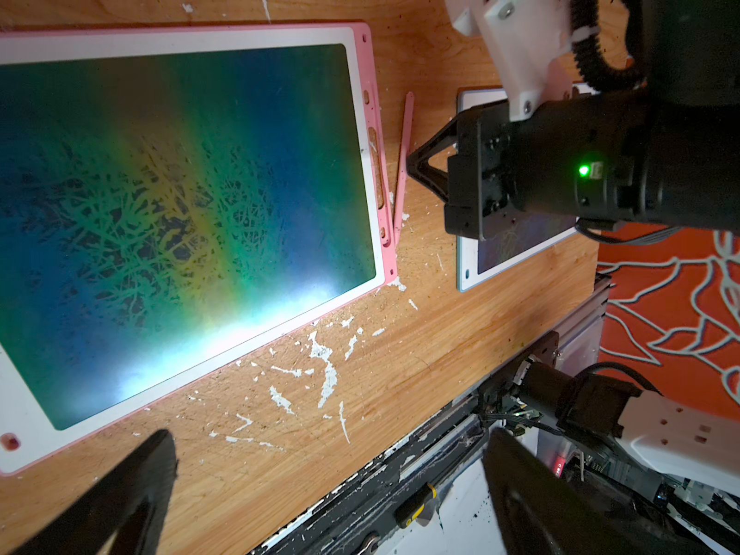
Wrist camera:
How far the fingers are from the pink stylus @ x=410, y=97? Answer: 25.5 cm
